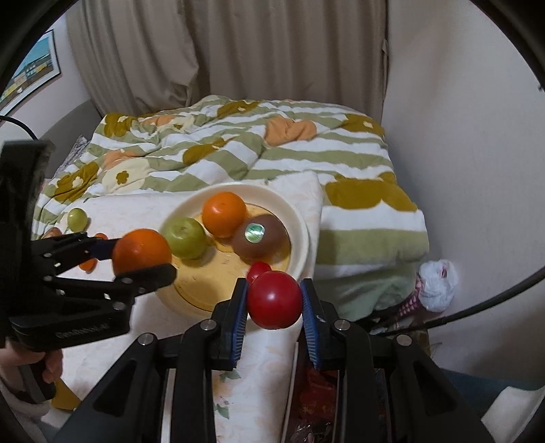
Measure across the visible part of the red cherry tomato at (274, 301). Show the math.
Real span ≈ 3.1 cm
Edge pixels: (274, 270), (274, 329)
Span in the image = 329 − 270 = 59 px
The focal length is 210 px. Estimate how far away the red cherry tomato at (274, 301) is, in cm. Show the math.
Depth = focal length × real span / span in the image = 210 × 3.1 / 59 = 11.0 cm
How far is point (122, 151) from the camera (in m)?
0.795
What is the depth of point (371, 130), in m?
0.782
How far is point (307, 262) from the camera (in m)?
0.227
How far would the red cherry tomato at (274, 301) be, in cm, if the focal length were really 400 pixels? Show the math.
Depth = focal length × real span / span in the image = 400 × 3.1 / 59 = 21.0 cm
